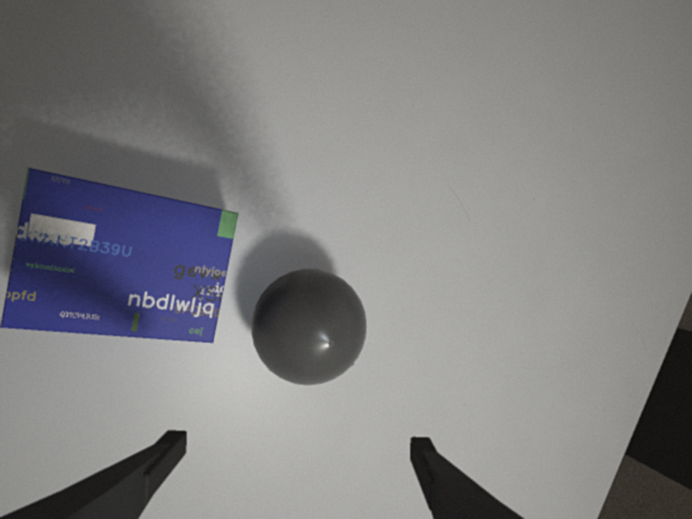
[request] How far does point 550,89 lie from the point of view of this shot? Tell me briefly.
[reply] Roughly 0.328 m.
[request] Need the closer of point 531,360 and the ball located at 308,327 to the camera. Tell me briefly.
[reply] The ball located at 308,327 is closest.
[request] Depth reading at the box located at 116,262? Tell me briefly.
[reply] It's roughly 0.173 m from the lens.
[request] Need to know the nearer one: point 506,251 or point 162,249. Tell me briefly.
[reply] Point 162,249, it seems.
